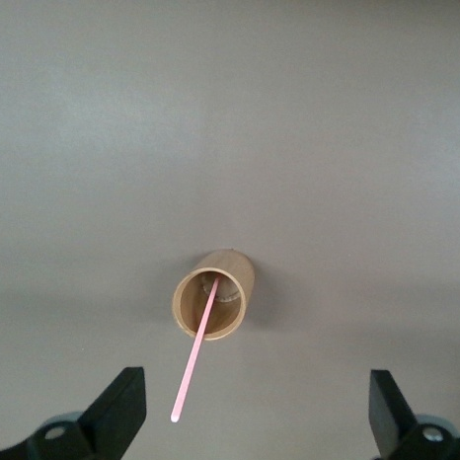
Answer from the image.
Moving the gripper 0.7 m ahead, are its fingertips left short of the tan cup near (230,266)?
No
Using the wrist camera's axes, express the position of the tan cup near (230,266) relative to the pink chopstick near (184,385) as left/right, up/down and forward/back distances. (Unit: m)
0.032 m to the right / 0.109 m up / 0.085 m forward
